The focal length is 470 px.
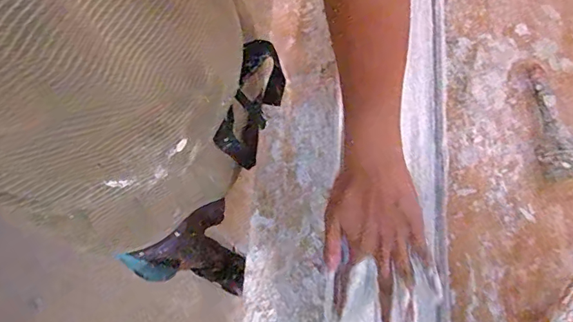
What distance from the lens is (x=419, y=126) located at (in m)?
0.57

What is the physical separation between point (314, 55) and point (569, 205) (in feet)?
1.22

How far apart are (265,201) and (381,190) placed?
16.4 cm

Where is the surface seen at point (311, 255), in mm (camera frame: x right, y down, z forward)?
(30, 111, 576)

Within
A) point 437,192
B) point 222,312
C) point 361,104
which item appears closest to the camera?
point 361,104

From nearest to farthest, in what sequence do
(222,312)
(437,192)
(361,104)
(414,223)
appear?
(361,104) → (414,223) → (437,192) → (222,312)

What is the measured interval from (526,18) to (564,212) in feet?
0.90

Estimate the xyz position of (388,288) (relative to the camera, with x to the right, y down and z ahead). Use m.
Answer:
(0.103, 0.129, 0.492)

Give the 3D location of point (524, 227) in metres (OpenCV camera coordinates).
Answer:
(0.292, 0.081, 0.588)

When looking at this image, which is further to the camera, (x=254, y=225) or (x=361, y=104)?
(x=254, y=225)

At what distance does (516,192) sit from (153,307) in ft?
3.48

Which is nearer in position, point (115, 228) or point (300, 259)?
point (115, 228)

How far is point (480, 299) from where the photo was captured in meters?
0.57

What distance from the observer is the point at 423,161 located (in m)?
0.55

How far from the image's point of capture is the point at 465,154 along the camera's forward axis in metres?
0.61

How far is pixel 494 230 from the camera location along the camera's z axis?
1.926 feet

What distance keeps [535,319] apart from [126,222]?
1.548 ft

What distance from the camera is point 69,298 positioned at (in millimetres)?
1285

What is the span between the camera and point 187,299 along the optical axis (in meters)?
1.38

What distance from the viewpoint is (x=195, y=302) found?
4.520ft

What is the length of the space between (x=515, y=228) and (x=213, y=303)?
98.2cm

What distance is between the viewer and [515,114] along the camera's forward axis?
620 mm

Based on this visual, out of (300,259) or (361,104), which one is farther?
(300,259)
